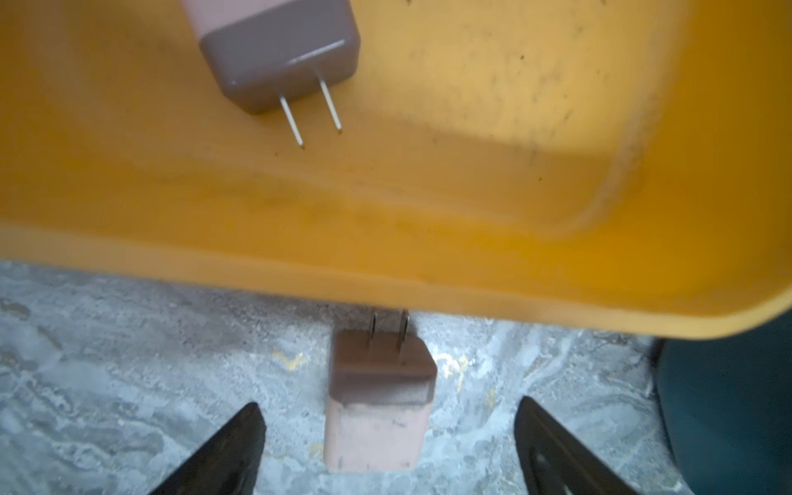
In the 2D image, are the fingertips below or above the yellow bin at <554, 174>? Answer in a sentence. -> The fingertips appear below the yellow bin at <554, 174> in the 2D image.
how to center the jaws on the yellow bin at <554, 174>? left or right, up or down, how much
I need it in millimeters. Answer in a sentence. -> Slide 70mm right and 62mm up.
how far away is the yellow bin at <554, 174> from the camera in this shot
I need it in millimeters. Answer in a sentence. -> That's 119mm.
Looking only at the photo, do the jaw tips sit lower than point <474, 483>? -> No.
